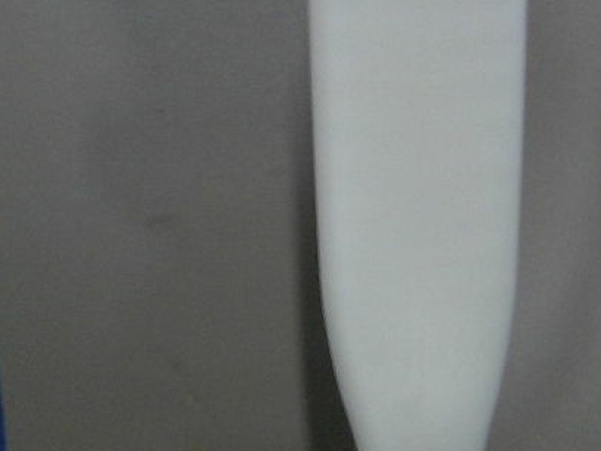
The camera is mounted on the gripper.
**Estimate how far from the lens point (588, 58) is.
Options: 24.6 centimeters | 13.3 centimeters**
24.6 centimeters

**Estimate how far from the lens point (391, 294) is.
Options: 22.4 centimeters | 11.5 centimeters | 43.8 centimeters**
11.5 centimeters

**What is the distance between point (538, 420) and point (212, 425), measured point to point?
Options: 13.1 centimeters | 43.9 centimeters | 24.0 centimeters**
13.1 centimeters

**Please report the distance between the lens and point (18, 84).
Options: 26.0 centimeters | 2.7 centimeters | 12.2 centimeters | 5.7 centimeters**
26.0 centimeters

**Judging from the image, how far is point (18, 84) from point (588, 58)?
Options: 21.3 centimeters | 10.5 centimeters**
21.3 centimeters

**In this picture, how far from the camera is point (538, 420)?
Options: 27.1 centimeters | 41.4 centimeters**
27.1 centimeters

**From where this photo was taken, how far away is point (53, 116)?
Options: 47.8 centimeters | 26.1 centimeters | 87.6 centimeters | 160.4 centimeters**
26.1 centimeters

